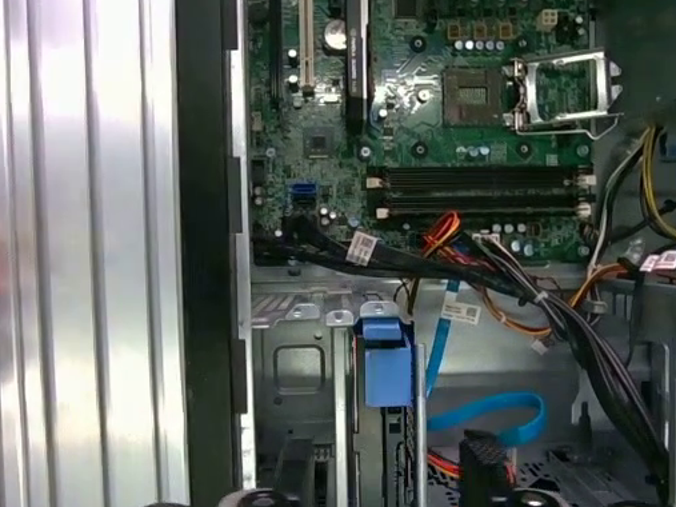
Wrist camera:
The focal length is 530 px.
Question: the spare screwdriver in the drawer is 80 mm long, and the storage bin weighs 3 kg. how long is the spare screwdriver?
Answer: 80 mm

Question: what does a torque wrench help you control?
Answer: how tightly a bolt is turned

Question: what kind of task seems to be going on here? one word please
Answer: disassembly

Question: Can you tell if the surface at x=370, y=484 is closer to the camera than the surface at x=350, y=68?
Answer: Yes

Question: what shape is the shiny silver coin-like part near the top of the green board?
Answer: it's round.

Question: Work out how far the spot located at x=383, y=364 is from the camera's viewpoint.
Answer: 23.6 cm

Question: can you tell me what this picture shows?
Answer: it shows the inside of an open desktop computer, with a green motherboard, bundles of cables and a blue plastic part below, next to a ridged silvery surface on the left.

